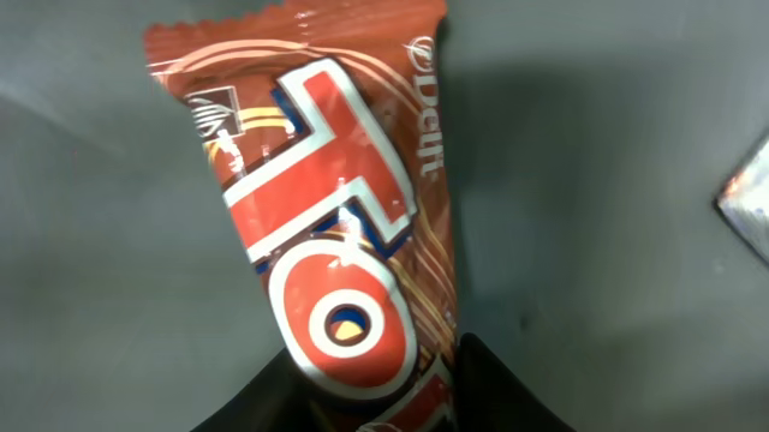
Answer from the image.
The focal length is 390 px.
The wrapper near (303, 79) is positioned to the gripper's left.
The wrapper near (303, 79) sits 6.6 cm from the camera.
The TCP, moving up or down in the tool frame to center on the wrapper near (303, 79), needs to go 6.4 cm up.
